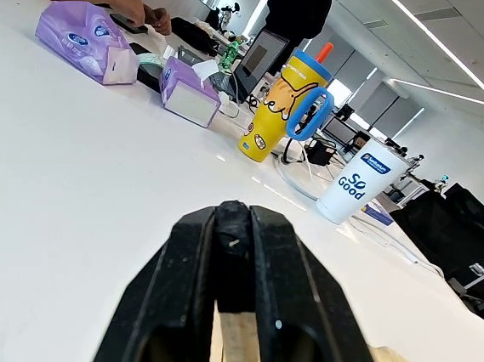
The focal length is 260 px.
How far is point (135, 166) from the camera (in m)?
0.286
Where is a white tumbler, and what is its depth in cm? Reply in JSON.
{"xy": [377, 165], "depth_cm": 46.4}
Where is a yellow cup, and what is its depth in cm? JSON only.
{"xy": [290, 97], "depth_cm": 47.9}
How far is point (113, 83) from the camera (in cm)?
41.4
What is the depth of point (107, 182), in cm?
24.2
